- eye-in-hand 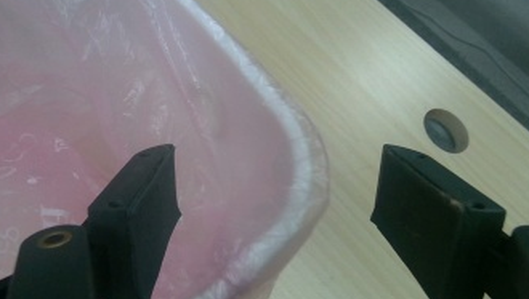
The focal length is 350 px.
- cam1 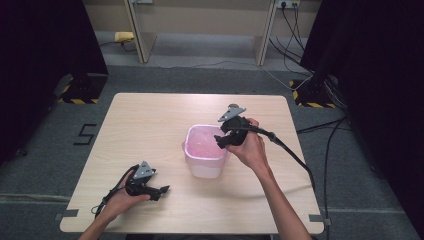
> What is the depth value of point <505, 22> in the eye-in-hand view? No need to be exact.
64 inches.
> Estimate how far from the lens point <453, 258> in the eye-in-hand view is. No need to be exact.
3 inches.
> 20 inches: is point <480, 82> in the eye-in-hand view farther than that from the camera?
Yes.
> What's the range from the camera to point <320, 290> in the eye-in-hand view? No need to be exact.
10 inches.
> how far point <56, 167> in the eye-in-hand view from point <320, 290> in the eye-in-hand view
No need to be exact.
8 inches.
